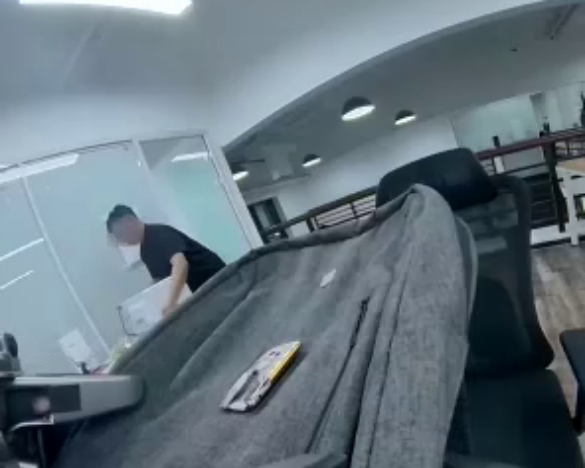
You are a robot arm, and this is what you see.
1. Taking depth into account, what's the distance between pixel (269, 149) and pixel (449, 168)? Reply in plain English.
16.0 ft
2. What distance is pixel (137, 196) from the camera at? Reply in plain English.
That's 10.4 ft.
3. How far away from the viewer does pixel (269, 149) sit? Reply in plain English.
I'd estimate 17.9 ft.
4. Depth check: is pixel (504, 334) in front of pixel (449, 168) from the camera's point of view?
yes
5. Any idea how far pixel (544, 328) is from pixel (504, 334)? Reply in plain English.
That's roughly 3.5 ft.
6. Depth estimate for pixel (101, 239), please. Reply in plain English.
Depth: 8.8 ft.
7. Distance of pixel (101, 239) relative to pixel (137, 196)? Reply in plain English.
Approximately 2.1 ft.
